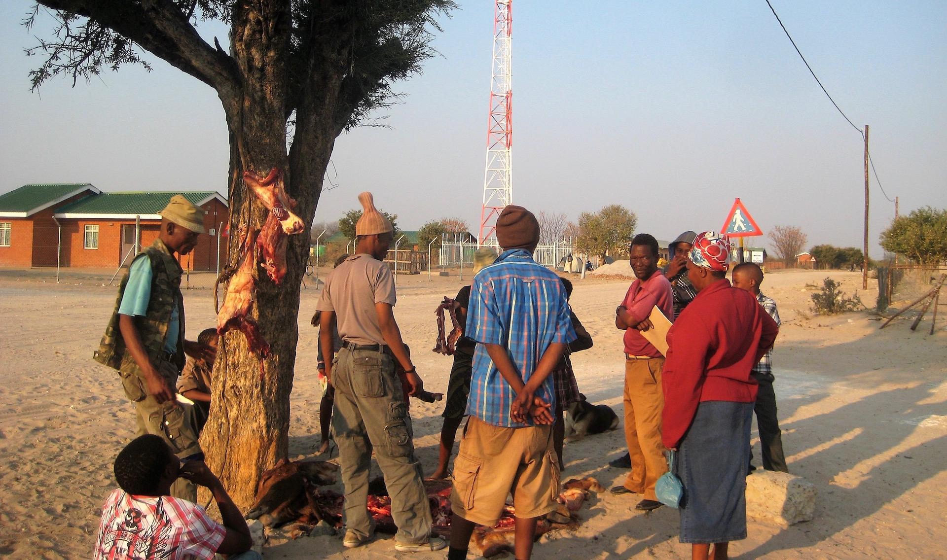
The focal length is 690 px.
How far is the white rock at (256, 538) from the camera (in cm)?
406.6
